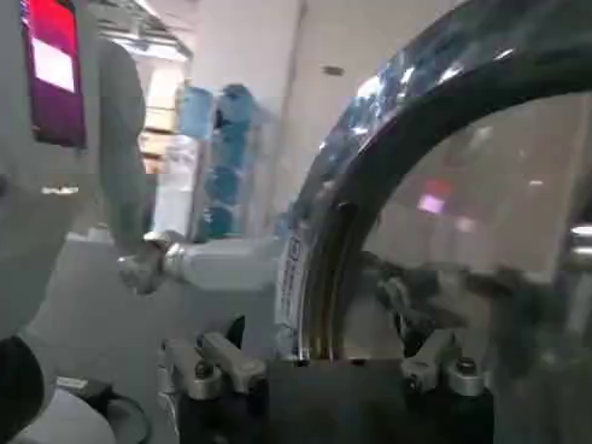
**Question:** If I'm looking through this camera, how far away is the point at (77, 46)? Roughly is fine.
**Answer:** Maybe 40 centimeters.

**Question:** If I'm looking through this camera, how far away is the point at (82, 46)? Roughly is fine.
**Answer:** Maybe 41 centimeters.

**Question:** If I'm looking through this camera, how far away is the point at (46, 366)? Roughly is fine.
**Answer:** Maybe 51 centimeters.

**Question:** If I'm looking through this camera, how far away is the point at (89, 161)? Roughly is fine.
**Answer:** Maybe 42 centimeters.

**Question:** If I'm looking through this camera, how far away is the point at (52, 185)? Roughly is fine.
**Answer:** Maybe 37 centimeters.

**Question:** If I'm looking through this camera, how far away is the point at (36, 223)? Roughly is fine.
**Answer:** Maybe 37 centimeters.

